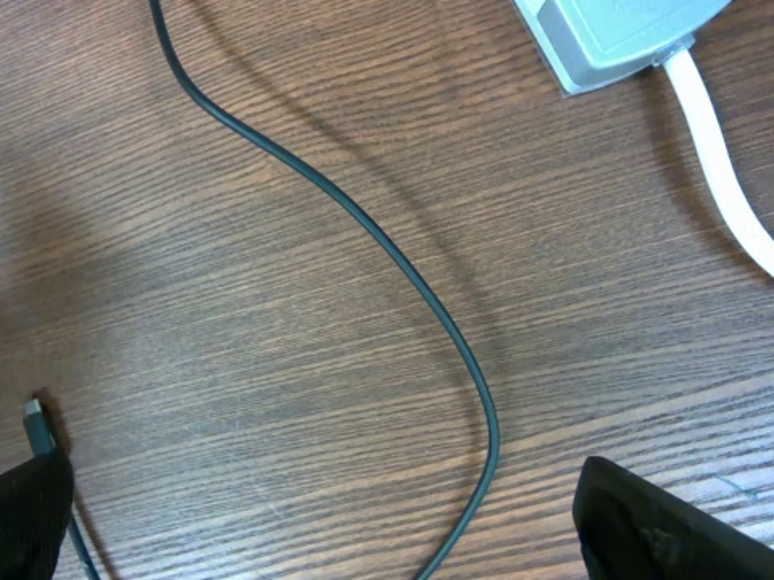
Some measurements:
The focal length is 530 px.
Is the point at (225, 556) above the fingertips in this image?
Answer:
no
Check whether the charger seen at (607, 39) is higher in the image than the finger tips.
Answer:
yes
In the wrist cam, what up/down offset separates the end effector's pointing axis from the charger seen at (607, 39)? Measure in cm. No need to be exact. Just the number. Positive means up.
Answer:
+7
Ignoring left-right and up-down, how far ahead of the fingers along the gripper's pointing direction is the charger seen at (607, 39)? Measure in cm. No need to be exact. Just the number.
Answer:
11
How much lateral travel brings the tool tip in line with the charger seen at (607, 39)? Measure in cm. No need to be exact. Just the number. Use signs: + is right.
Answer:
+9
